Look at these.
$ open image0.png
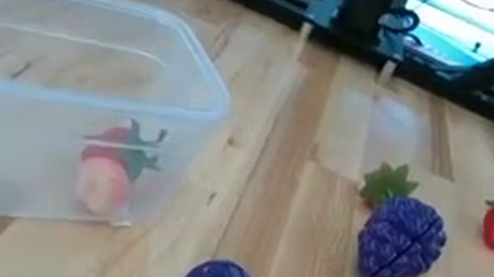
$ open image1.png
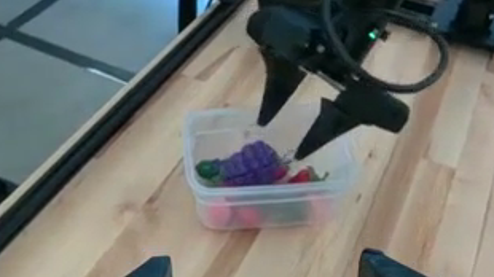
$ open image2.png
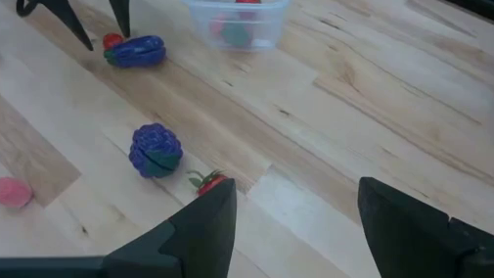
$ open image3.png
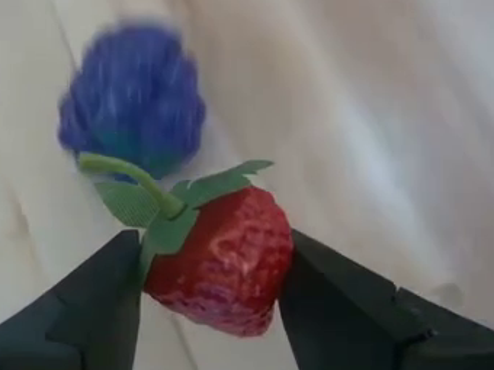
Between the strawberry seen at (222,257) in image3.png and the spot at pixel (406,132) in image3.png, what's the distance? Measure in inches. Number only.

4.2

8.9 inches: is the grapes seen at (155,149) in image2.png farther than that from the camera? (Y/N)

Y

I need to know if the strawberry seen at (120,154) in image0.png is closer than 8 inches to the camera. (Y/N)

N

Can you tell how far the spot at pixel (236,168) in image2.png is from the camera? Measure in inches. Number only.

13.3

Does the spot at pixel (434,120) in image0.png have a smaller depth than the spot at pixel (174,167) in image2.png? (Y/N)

N

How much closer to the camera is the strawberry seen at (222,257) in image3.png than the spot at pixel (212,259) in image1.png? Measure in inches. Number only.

17.4

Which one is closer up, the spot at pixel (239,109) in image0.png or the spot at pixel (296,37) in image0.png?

spot at pixel (239,109) in image0.png

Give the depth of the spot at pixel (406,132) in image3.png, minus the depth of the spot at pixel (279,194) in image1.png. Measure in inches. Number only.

-13.0

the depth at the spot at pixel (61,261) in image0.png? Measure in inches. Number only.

11.1

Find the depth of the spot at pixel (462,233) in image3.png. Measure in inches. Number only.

6.6

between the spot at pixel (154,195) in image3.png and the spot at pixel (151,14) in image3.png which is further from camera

spot at pixel (151,14) in image3.png

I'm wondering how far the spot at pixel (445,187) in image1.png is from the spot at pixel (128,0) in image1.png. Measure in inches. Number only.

87.2

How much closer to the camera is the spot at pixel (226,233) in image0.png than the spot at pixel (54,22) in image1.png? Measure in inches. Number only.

79.4

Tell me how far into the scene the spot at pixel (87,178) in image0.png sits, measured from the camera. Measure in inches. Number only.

11.3

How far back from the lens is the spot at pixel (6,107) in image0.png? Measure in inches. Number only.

9.4

